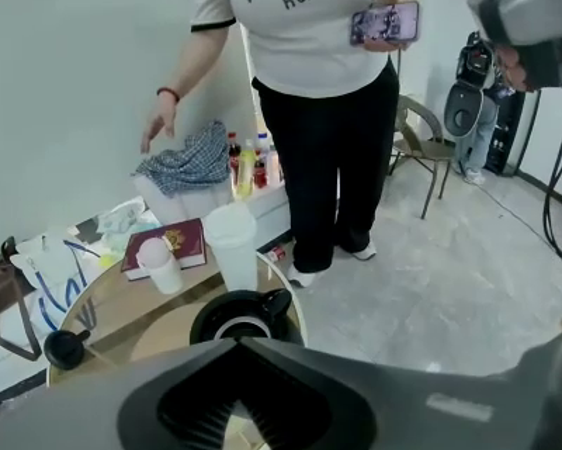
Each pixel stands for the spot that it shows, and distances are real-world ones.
distance between point (353,322) and point (87,99)	51.3 inches.
distance from point (86,87) to point (406,239)	65.3 inches.
point (86,87) distance from viewpoint	16.9 inches.
